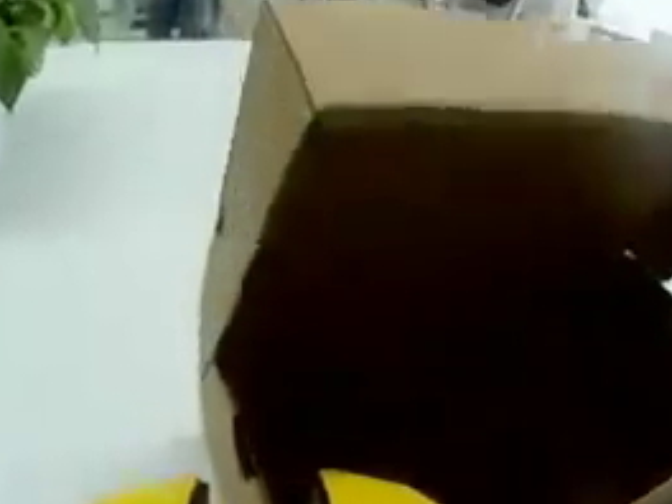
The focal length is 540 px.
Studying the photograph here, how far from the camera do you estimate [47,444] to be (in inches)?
9.80

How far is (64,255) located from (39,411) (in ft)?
0.512

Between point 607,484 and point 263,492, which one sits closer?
point 263,492

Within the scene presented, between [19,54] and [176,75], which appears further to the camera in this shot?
[176,75]

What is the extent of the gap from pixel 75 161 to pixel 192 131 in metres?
0.155

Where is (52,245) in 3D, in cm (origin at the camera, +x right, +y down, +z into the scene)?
(-22.9, -0.4, 39.3)

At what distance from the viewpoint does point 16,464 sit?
233 millimetres

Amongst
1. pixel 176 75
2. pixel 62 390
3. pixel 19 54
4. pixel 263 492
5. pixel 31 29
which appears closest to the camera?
pixel 263 492

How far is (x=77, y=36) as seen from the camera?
19.73 inches

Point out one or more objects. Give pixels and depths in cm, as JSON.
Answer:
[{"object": "shoe box", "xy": [484, 322], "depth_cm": 32.5}]

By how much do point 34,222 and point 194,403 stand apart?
0.241 metres

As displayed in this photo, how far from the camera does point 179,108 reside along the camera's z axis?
67.2cm

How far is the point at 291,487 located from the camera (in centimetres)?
25.7

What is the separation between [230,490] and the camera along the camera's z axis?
8.51 inches

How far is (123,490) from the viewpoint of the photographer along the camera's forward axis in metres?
0.240

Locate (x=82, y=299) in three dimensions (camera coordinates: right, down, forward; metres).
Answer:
(-0.178, 0.034, 0.349)

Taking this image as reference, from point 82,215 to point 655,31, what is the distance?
5.355 m

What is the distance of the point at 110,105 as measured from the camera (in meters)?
0.656
